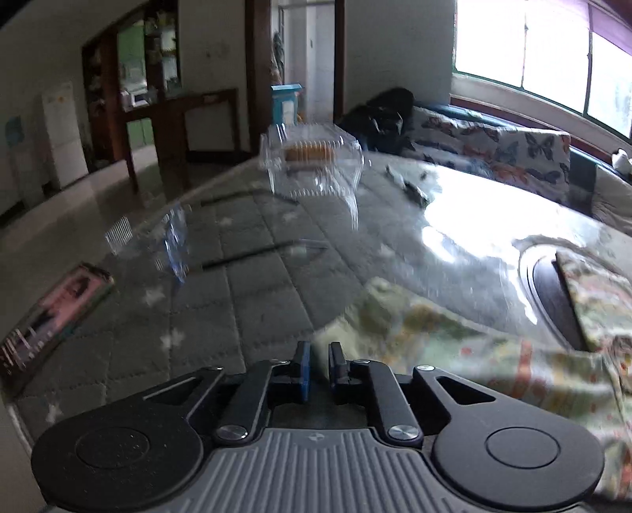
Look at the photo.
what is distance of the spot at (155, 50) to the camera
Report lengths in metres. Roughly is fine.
2.1 metres, roughly.
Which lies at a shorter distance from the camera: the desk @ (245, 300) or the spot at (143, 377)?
The spot at (143, 377) is nearer.
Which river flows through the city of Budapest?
The Danube
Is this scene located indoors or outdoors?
Indoors
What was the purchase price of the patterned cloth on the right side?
The price of the cloth cannot be determined from the photo.
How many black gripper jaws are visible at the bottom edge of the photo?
Two jaws
